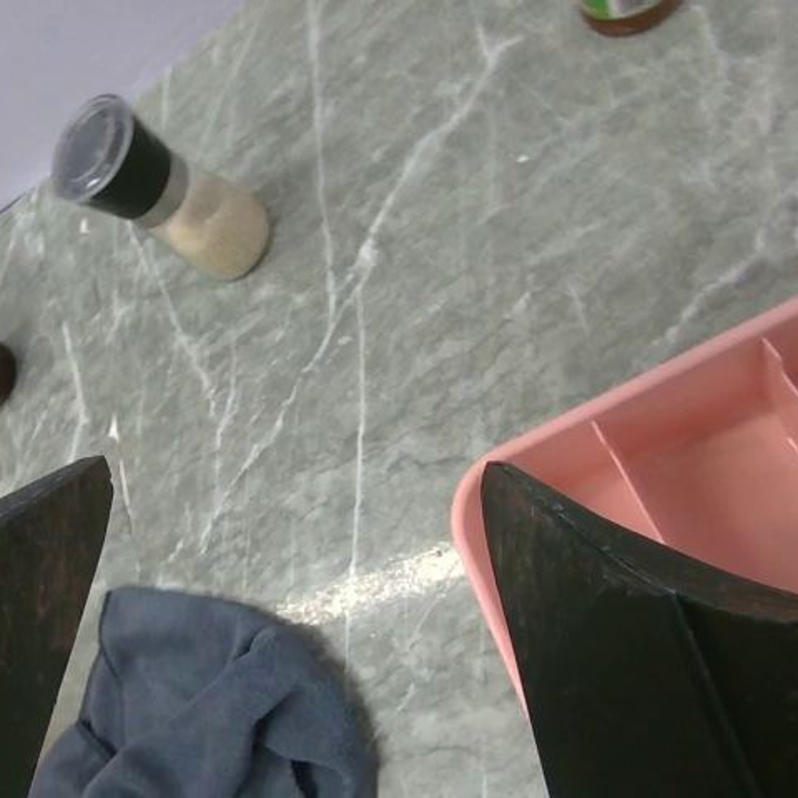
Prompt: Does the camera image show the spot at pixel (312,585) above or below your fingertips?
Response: below

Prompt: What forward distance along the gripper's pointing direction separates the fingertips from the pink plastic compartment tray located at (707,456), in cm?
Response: 7.7

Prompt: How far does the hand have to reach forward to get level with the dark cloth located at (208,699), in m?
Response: 0.019

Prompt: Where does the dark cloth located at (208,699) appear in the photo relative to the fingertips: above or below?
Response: below

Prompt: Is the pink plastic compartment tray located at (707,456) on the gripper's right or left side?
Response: right

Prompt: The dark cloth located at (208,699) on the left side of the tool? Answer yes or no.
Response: yes

